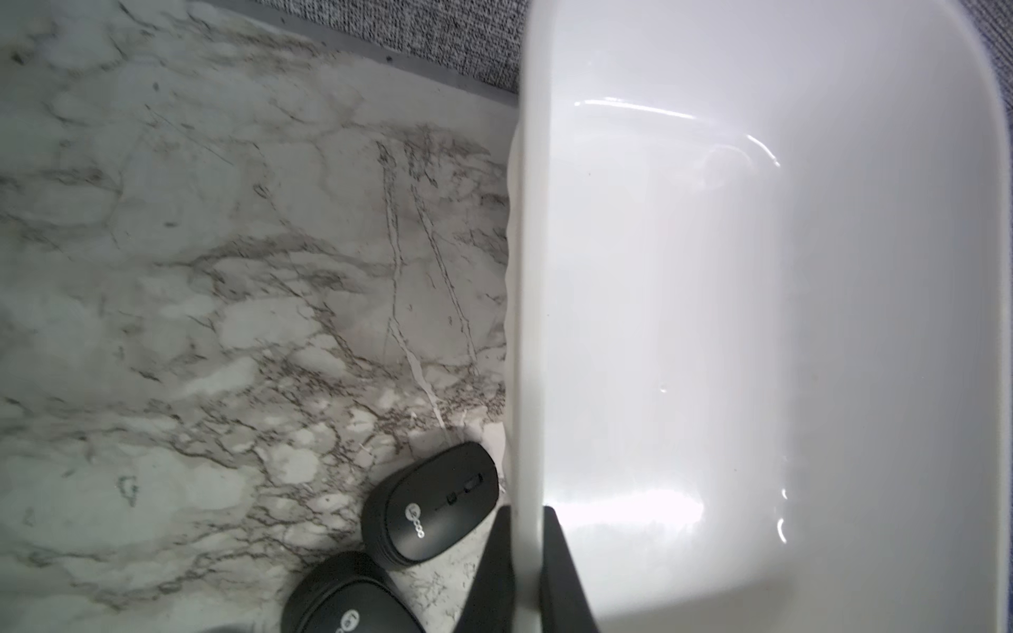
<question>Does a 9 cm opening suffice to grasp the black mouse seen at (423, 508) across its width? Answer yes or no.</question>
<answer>Yes</answer>
